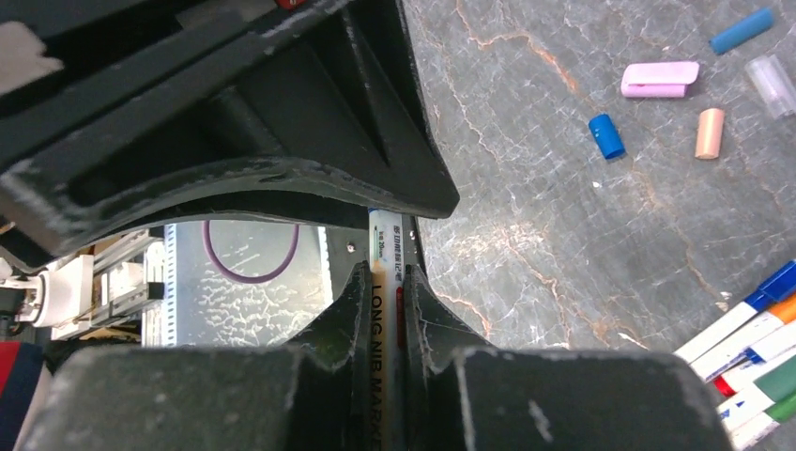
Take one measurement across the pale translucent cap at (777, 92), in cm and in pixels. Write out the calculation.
Actual size ≈ 4.0 cm
Edges: (758, 58), (790, 114)
Size in the image = sqrt((790 - 758)^2 + (114 - 58)^2) = 64 px
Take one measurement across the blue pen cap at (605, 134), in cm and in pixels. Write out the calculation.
Actual size ≈ 3.4 cm
Edges: (596, 116), (617, 157)
Size in the image = sqrt((617 - 596)^2 + (157 - 116)^2) = 46 px
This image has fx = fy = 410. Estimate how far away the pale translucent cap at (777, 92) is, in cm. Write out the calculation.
Depth = focal length * actual size / size in the image = 410 * 4.0 / 64 = 25.6 cm
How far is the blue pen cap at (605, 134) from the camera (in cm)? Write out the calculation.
Depth = focal length * actual size / size in the image = 410 * 3.4 / 46 = 30.3 cm
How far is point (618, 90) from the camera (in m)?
0.304
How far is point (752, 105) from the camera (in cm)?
25.6
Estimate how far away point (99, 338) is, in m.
0.834
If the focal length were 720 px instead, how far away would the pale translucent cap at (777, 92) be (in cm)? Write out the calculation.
Depth = focal length * actual size / size in the image = 720 * 4.0 / 64 = 45.0 cm
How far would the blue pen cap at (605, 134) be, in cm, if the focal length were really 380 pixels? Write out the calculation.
Depth = focal length * actual size / size in the image = 380 * 3.4 / 46 = 28.1 cm
